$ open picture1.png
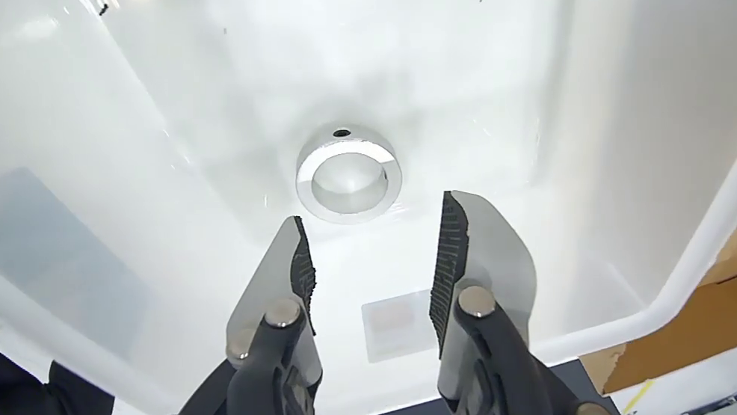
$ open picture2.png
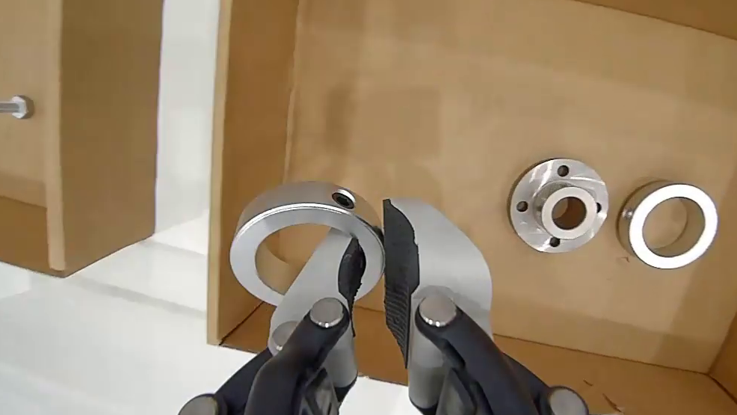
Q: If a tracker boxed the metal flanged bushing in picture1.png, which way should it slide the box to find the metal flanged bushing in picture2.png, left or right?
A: Right
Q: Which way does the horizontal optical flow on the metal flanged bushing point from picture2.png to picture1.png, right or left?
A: Left
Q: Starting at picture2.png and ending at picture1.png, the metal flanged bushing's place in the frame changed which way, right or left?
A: Left
